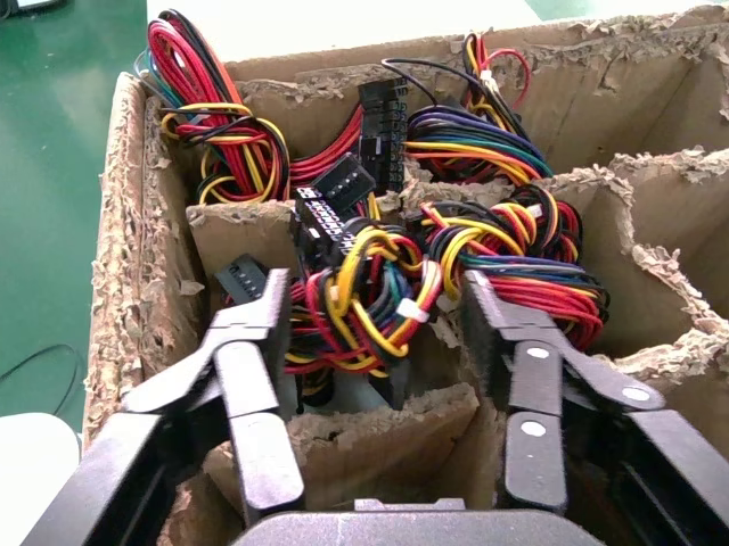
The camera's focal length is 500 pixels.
What is the distance between the camera and the spot at pixel x=652, y=516? Round it.
0.09 m
Find the distance between the spot at pixel x=64, y=278 and the camera. Round it.
1.19 m
From the camera's viewpoint, is the spot at pixel x=358, y=215 closer in than the spot at pixel x=5, y=122? Write 1 for yes and 0 for no.
1
What depth does the camera see the spot at pixel x=633, y=195 at? Round it.
0.23 m
